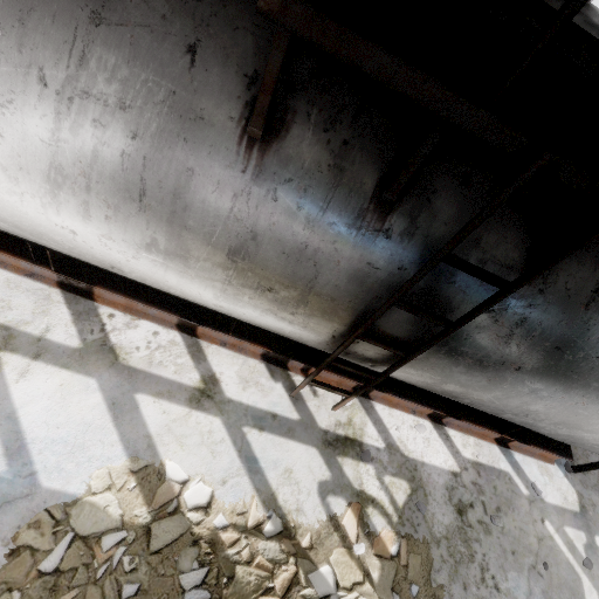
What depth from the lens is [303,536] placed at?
4.14 meters

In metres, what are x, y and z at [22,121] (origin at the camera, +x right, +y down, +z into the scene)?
(-1.84, -1.18, 2.63)

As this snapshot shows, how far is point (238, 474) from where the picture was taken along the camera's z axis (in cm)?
427

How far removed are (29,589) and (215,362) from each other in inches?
107

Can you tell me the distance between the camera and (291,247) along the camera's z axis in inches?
118

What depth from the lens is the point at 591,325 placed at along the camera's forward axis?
128 inches

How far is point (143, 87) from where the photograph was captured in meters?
2.55

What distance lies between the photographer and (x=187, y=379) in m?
4.66

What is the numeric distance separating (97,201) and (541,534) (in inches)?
277

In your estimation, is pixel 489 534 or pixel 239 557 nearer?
pixel 239 557

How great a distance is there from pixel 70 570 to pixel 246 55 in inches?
176

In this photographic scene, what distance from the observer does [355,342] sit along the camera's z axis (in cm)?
372

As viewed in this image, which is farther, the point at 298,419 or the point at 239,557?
the point at 298,419

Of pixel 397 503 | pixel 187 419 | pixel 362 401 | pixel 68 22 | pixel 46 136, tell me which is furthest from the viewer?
pixel 362 401

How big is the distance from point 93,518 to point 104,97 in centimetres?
366

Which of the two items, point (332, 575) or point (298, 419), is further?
point (298, 419)

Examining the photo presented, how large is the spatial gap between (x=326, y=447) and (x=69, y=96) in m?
4.39

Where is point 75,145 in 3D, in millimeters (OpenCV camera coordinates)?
(-1538, -1050, 2691)

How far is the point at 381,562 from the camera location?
14.0 ft

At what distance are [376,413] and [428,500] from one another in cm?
133

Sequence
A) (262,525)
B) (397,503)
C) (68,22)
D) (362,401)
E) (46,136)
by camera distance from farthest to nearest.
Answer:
(362,401) > (397,503) > (262,525) > (46,136) > (68,22)

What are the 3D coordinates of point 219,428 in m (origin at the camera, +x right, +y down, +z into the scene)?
(-0.96, 1.57, 4.47)

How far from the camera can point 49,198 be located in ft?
9.81
